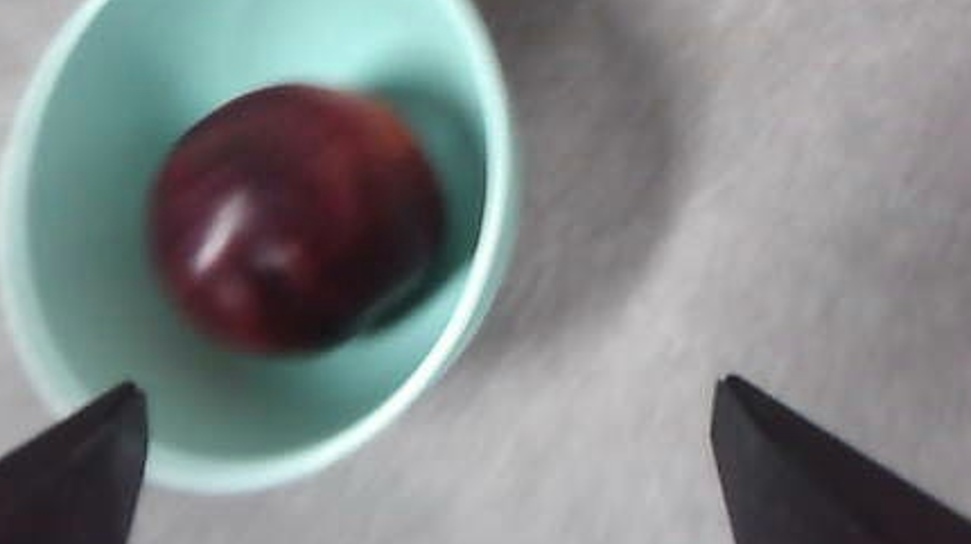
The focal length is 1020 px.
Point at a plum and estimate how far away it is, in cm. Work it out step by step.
Pixel: (299, 215)
Opposite edges: (172, 296), (412, 136)
Span in pixels = sqrt((412 - 172)^2 + (296 - 136)^2) = 288 px
Real span: about 6.2 cm
Depth = focal length * real span / span in pixels = 1020 * 6.2 / 288 = 22.0 cm
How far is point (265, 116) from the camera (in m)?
0.215
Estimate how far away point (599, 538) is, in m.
0.224
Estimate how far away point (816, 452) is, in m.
0.100
